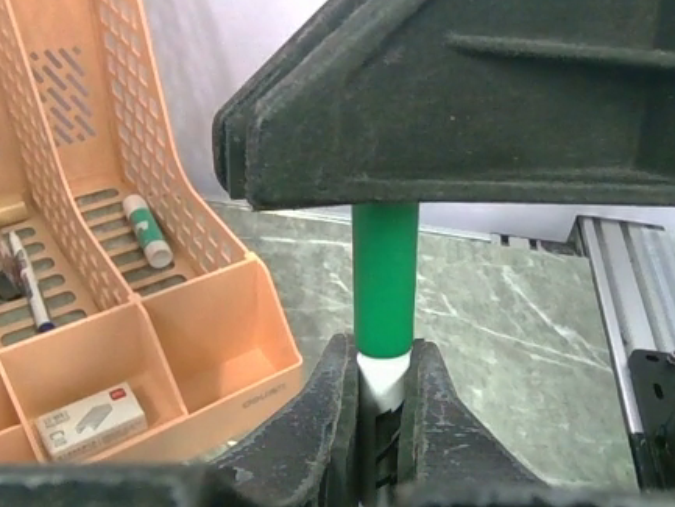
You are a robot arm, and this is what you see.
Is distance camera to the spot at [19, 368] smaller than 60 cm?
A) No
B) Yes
B
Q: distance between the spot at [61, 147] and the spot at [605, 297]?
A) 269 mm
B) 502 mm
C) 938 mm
B
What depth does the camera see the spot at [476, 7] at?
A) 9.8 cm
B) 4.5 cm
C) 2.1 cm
A
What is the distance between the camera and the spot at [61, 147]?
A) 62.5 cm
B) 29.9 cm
A
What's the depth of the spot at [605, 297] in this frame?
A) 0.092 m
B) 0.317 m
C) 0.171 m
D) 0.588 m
D
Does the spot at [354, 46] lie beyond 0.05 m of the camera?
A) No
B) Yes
B
